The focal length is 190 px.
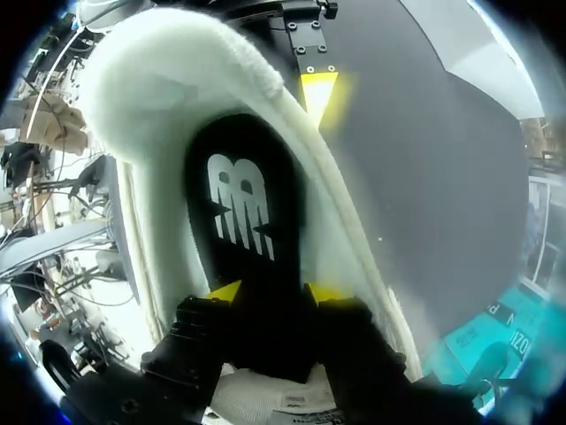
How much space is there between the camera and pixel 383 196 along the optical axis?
12.3 cm

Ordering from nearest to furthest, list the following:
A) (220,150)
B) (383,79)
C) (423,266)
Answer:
(220,150) < (383,79) < (423,266)

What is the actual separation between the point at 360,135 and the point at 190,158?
11.4cm

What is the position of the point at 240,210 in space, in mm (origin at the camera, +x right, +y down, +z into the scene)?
(-18, -2, 92)

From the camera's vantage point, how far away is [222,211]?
0.093 meters

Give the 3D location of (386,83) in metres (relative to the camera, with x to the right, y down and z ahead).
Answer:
(0.091, -0.109, 0.107)

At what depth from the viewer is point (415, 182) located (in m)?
0.118

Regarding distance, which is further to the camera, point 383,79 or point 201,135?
point 383,79

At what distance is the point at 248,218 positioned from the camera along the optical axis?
0.302 feet

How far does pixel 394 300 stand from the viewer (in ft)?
0.439

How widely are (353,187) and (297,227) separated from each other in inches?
2.37

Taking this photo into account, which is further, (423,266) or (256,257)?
(423,266)

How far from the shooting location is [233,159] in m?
0.085

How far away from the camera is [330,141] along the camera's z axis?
120 millimetres

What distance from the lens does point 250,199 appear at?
89 mm

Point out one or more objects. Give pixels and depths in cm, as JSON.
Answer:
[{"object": "black insole", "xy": [240, 204], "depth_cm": 9.1}]

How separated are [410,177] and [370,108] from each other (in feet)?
0.205

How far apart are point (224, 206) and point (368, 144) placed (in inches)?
4.25
